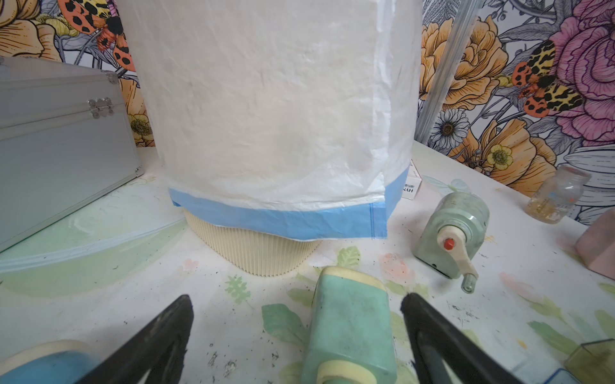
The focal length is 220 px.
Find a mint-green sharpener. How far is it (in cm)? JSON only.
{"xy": [451, 240], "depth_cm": 24.0}
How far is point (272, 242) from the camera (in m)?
0.22
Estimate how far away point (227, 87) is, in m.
0.14
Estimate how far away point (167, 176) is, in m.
0.22
